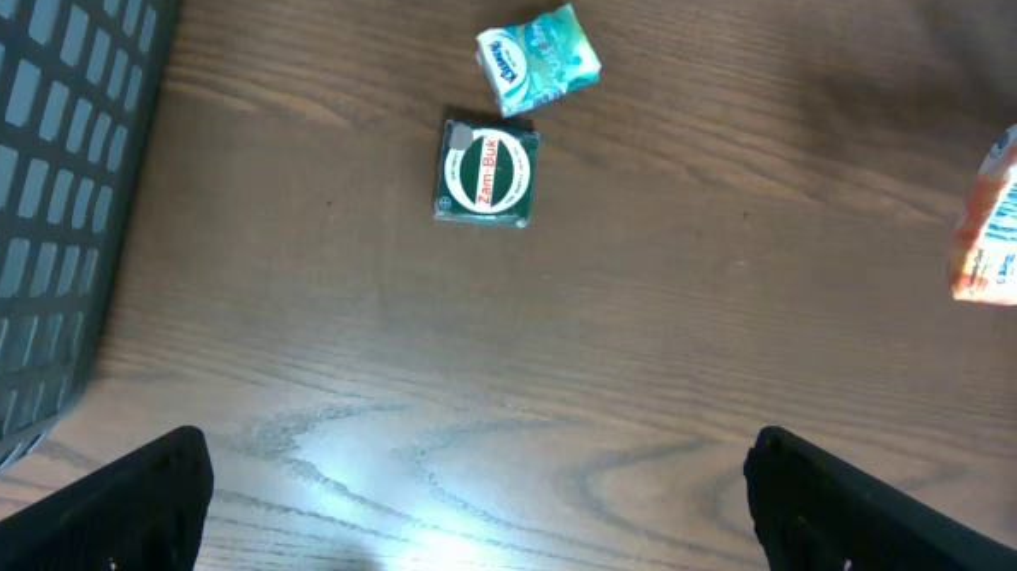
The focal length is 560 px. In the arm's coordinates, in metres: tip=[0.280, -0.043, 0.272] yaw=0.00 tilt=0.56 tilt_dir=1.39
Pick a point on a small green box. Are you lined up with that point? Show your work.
Small green box: at (491, 153)
Where the gripper would land: (425, 354)
Offset right in the picture: about 0.040 m
Offset up in the picture: about 0.132 m
Picture right, in the arm's axes = (cos(yaw), sin(yaw)) = (cos(0.00), sin(0.00)) = (1.000, 0.000)
Picture up, in the arm's axes = (-sin(yaw), cos(yaw)) = (0.000, 1.000)
Move = offset right * picture right + offset up * picture up = 0.040 * (1.000, 0.000) + 0.132 * (0.000, 1.000) = (0.040, 0.132) m
Target = tip + move = (0.280, -0.043) + (0.040, 0.132) = (0.320, 0.089) m
Distance to move = sqrt(0.040^2 + 0.132^2) = 0.138 m
Lined up (within 0.02 m)? 0.138 >= 0.02, so no
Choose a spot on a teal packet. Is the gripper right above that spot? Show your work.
Teal packet: at (535, 57)
Where the gripper would land: (425, 354)
Offset right in the picture: about 0.067 m
Offset up in the picture: about 0.193 m
Picture right, in the arm's axes = (cos(yaw), sin(yaw)) = (cos(0.00), sin(0.00)) = (1.000, 0.000)
Picture up, in the arm's axes = (-sin(yaw), cos(yaw)) = (0.000, 1.000)
Move = offset right * picture right + offset up * picture up = 0.067 * (1.000, 0.000) + 0.193 * (0.000, 1.000) = (0.067, 0.193) m
Target = tip + move = (0.280, -0.043) + (0.067, 0.193) = (0.347, 0.150) m
Distance to move = sqrt(0.067^2 + 0.193^2) = 0.204 m
Lined up (within 0.02 m)? 0.204 >= 0.02, so no
